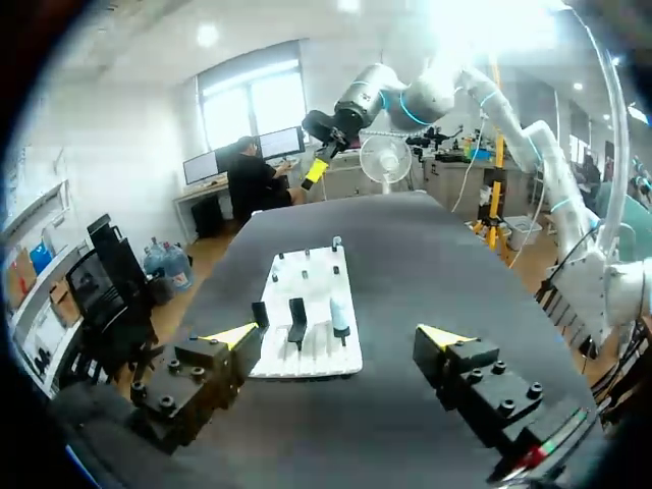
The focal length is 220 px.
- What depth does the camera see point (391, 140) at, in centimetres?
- about 115.9 centimetres
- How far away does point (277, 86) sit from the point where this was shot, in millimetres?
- about 2202 millimetres
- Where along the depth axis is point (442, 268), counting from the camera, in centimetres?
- about 37.2 centimetres
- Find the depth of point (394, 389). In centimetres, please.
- about 20.0 centimetres
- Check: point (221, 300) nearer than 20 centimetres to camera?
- no
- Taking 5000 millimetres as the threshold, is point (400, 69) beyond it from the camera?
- no
